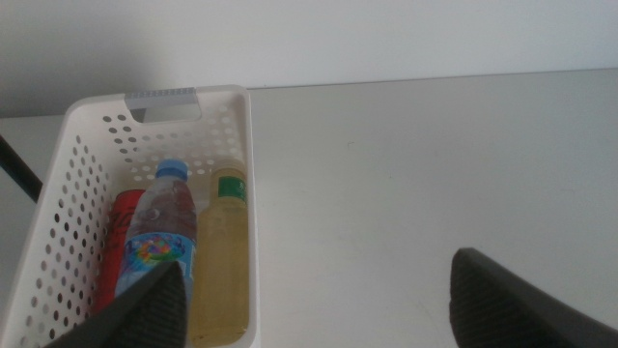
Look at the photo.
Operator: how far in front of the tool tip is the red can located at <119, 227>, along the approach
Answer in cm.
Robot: 32 cm
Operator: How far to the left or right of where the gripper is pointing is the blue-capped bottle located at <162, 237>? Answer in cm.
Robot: 13 cm to the left
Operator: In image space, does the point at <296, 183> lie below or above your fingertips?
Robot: above
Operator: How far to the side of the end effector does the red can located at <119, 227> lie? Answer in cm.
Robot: 21 cm to the left
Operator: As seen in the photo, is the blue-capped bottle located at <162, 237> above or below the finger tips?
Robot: above
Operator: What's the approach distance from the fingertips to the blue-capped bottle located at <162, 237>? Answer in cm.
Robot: 24 cm
